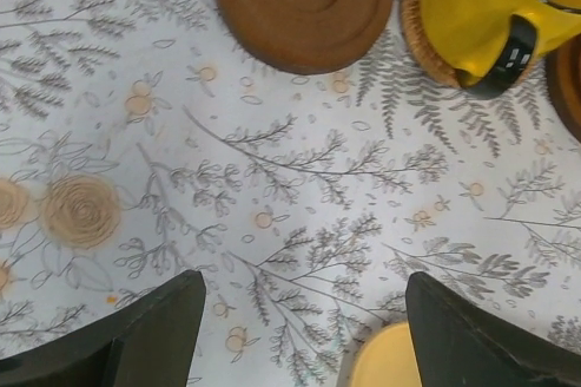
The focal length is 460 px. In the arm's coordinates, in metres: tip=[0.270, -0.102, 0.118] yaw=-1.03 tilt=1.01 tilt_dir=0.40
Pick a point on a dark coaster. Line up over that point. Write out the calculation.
Dark coaster: pixel (305, 1)
Going straight down, the gripper lands at: (264, 281)
Gap right in the image ≈ 0.021 m
Gap up in the image ≈ 0.163 m
Image right, in the arm's axes = (cos(yaw), sin(yaw)) = (cos(-1.03), sin(-1.03)) = (0.515, -0.857)
Image up, in the arm's axes = (-sin(yaw), cos(yaw)) = (0.857, 0.515)
Move = gap right × image right + gap up × image up = 0.021 × (0.515, -0.857) + 0.163 × (0.857, 0.515) = (0.151, 0.066) m
New position = tip + move = (0.270, -0.102) + (0.151, 0.066) = (0.421, -0.036) m
Distance to move = √(0.151² + 0.066²) = 0.165 m
Lined up before moving (within 0.02 m)? 0.165 ≥ 0.02, so no
